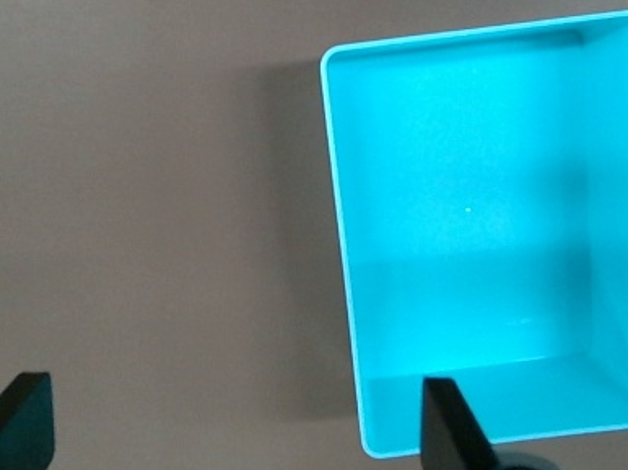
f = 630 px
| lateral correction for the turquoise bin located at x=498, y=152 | Right 19.8 centimeters |
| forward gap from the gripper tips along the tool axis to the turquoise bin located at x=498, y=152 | 37.7 centimeters |
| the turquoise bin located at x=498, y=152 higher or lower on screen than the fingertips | Higher |
